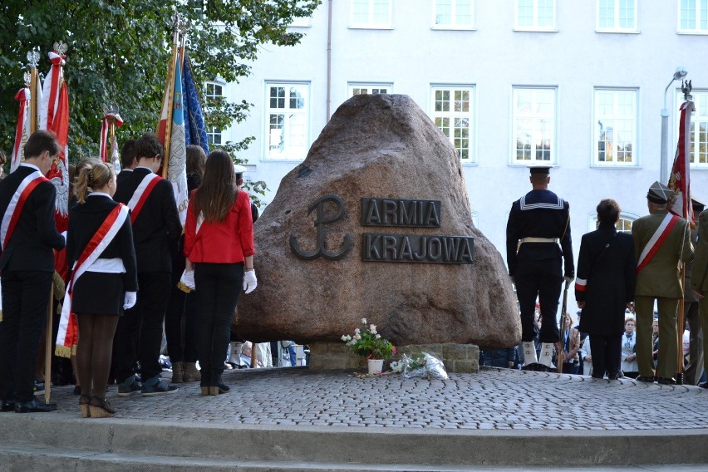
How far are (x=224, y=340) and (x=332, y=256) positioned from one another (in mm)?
2081

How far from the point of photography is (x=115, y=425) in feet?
23.1

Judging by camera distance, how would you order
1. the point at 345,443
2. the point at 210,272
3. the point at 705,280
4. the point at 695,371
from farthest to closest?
1. the point at 695,371
2. the point at 705,280
3. the point at 210,272
4. the point at 345,443

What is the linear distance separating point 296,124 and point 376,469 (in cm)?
2542

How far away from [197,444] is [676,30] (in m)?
27.3

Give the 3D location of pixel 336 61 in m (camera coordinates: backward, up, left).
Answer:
(-31.20, 5.00, 0.51)

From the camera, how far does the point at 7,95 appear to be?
1507 centimetres

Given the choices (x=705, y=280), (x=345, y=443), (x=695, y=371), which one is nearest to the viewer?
(x=345, y=443)

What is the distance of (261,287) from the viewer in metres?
10.2

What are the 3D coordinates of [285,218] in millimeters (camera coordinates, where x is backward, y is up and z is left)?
(-10523, 164, 661)

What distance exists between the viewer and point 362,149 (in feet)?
36.1

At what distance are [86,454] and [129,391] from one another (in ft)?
6.04

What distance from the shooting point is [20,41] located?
15.1 m

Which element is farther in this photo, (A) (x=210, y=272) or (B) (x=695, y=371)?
(B) (x=695, y=371)

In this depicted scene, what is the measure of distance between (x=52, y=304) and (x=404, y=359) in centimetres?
321

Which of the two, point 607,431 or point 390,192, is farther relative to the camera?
point 390,192

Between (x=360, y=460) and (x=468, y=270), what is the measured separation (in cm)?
432

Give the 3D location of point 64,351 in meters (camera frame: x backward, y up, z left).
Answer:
(-7.75, -0.82, 2.06)

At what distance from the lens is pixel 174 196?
28.9 ft

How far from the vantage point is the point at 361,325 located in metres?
10.2

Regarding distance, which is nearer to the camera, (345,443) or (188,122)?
(345,443)

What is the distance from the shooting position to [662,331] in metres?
10.8

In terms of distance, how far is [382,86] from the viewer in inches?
1240
